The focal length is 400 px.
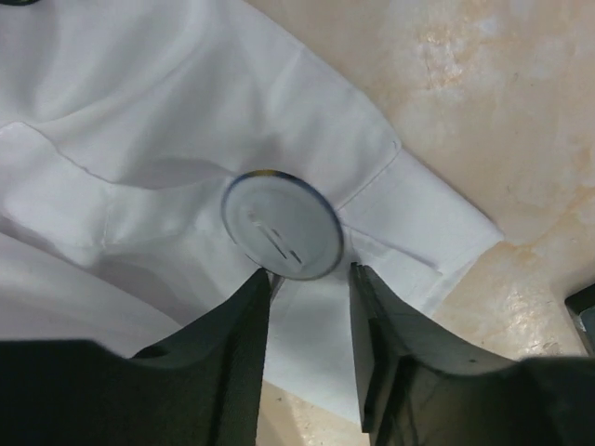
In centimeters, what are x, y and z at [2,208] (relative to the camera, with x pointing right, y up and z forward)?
(-9.6, 0.5, 13.3)

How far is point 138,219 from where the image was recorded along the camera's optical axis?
13.8 centimetres

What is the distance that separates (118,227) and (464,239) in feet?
0.40

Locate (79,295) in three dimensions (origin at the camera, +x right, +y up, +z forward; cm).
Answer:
(-6.8, -2.3, 12.8)

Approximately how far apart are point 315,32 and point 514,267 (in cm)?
11.6

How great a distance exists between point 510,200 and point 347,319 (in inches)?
2.99

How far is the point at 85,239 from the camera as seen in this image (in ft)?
0.46

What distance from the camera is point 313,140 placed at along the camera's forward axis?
0.13 meters

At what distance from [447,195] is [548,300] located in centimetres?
7.3

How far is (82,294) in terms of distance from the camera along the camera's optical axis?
128 millimetres

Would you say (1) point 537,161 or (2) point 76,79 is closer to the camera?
(2) point 76,79

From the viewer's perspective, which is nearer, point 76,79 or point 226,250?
point 76,79

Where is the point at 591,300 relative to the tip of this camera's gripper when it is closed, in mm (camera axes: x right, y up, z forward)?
(113, -12, 7)

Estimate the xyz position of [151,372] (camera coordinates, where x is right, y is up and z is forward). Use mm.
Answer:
(-15, -16, 43)

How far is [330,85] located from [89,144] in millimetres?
78

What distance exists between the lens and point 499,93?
130 mm

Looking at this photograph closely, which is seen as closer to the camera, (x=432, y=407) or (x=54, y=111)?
(x=432, y=407)

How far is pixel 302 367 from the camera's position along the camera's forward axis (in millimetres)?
161

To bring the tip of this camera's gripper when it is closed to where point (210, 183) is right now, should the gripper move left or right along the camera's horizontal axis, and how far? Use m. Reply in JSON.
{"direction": "left", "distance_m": 0.035}

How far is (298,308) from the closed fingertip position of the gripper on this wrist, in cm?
1.5

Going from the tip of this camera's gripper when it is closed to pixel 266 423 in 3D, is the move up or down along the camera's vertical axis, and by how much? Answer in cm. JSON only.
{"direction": "down", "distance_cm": 7.3}

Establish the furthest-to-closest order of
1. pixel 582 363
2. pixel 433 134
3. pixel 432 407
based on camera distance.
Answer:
pixel 433 134
pixel 432 407
pixel 582 363

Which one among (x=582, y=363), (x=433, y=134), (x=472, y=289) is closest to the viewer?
(x=582, y=363)

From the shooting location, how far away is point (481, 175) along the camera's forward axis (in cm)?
14.1

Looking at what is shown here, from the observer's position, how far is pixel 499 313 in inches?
6.47

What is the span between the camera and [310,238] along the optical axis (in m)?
0.14
